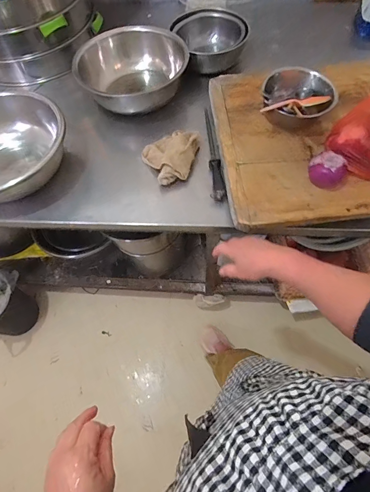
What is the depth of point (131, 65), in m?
0.923
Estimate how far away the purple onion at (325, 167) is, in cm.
71.1
